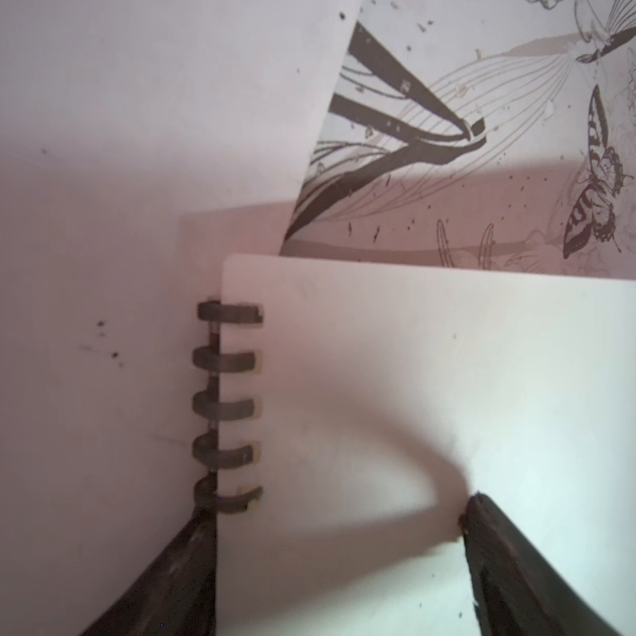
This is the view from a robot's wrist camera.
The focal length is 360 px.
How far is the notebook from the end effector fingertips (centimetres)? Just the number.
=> 7.7
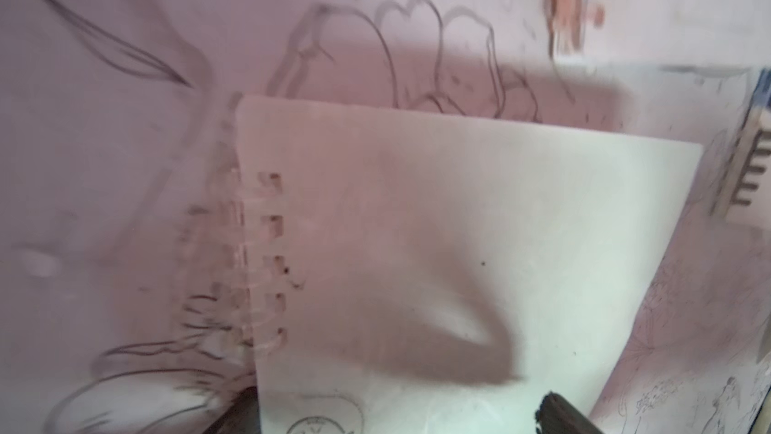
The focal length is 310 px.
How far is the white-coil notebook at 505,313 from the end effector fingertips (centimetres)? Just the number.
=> 4.6
